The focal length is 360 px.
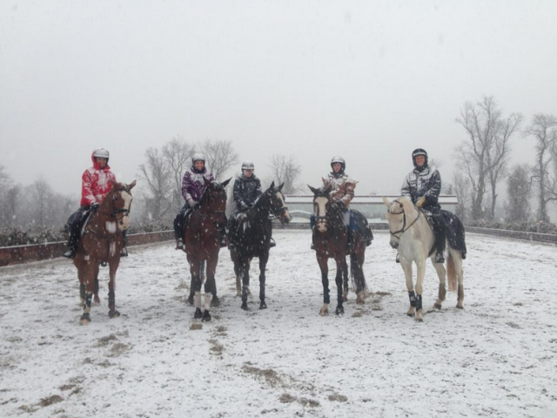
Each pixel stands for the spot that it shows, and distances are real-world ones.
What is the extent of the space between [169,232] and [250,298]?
56.9ft

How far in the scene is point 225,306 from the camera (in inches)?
305

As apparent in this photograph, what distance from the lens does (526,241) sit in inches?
880

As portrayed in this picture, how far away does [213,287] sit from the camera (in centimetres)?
775

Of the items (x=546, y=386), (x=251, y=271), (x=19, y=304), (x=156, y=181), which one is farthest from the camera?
(x=156, y=181)

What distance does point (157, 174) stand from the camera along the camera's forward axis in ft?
205

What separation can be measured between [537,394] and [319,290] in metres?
5.88

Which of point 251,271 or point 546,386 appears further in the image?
point 251,271

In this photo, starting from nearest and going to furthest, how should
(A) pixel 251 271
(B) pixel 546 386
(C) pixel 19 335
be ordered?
(B) pixel 546 386 < (C) pixel 19 335 < (A) pixel 251 271

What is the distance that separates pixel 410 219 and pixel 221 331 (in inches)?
153

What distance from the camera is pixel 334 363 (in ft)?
15.4

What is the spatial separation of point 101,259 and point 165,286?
350 cm

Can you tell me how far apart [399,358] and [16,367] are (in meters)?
4.90

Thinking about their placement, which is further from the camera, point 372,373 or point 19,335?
point 19,335

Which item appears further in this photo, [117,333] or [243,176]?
[243,176]

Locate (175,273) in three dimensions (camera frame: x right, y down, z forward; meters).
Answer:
(-3.46, 2.15, 12.22)

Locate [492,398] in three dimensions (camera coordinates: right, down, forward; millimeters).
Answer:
(2213, 1960, 3770)

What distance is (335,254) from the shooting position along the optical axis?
23.5ft

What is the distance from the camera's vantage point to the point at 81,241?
23.1 feet

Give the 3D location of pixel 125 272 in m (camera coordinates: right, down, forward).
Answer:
(-5.06, 2.09, 12.05)

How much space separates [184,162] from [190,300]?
59472 millimetres

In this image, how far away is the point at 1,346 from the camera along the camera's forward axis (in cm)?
527

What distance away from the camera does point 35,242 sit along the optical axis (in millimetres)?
13961
